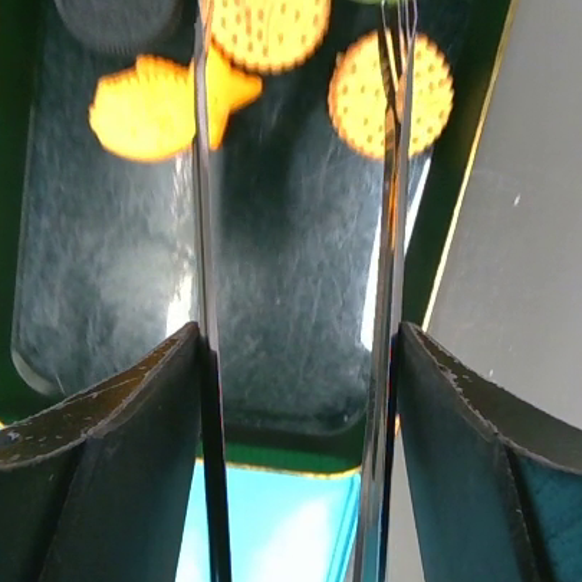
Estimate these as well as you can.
Q1. To line up the gripper with the irregular orange cookie at [140, 117], which way, left or right, should the irregular orange cookie at [140, 117] be moved in the camera's view?
A1. right

Q2. Judged from the camera's view, is the sentence 'the irregular orange cookie at [140, 117] is not on the gripper's right' true or false?
A2. true

Q3. Which direction of camera yaw, left or right, would take the black tray at [86, 230] farther from the middle of the image?
A3. right

